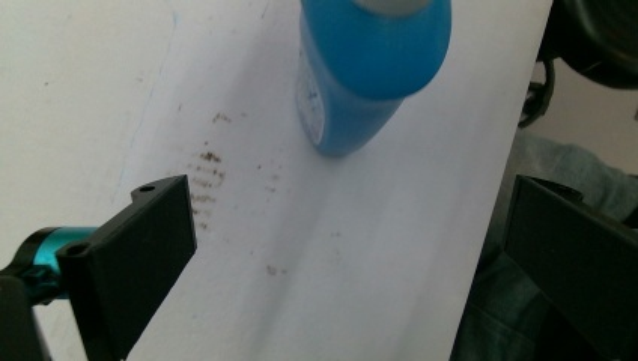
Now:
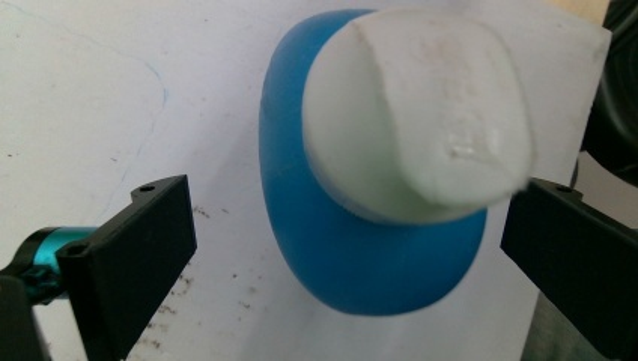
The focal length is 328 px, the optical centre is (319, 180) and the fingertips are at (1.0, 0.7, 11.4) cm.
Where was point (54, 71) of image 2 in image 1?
[67, 2]
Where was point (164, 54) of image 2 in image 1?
out of view
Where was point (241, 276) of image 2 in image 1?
[264, 166]
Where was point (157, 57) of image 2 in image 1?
out of view
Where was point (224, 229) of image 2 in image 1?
[245, 130]
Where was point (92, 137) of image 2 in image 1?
[116, 61]
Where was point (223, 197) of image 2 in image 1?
[241, 104]
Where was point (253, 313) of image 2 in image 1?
[278, 195]
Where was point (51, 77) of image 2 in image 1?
[65, 8]
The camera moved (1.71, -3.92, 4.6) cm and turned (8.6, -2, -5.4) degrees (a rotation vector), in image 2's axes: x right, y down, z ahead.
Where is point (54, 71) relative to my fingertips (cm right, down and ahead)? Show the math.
In image 1: (67, 2)
Lens distortion: small
Corrected for the turn = (67, 2) rotated by (-8.6, 2, 5.4) degrees = (115, 45)
Shift in x = 115 - 54 = 61 px
Pixels from centre = 115 - 319 = -204 px
Depth = (focal length · move right - pixels from centre · move ahead) / shift = (328 · 1.71 - (-204) · 4.6) / 61 = (560.88 - (-938.4)) / 61 = 1499.28 / 61 = 24.6 cm
Right of the camera ≈ -20.1 cm
Down from the camera ≈ -8.3 cm
Offset = (right, down, depth) - fingertips = (-20.1, -8.3, 24.6) - (1.0, 0.7, 11.4) = (-21.1, -9.0, 13.2) cm
Between the fingers? no
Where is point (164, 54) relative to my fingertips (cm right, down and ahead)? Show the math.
In image 1: out of view, so can't triangulate
Depth ≈ 24.8 cm
Right of the camera = (x - centre x) · depth / focal length = (164 - 319) · 24.8 / 328 = -11.7 cm
Down from the camera = (y - centre y) · depth / focal length = (54 - 180) · 24.8 / 328 = -9.5 cm
Offset = (right, down, depth) - fingertips = (-11.7, -9.5, 24.8) - (1.0, 0.7, 11.4) = (-12.7, -10.2, 13.4) cm
Between the fingers? no
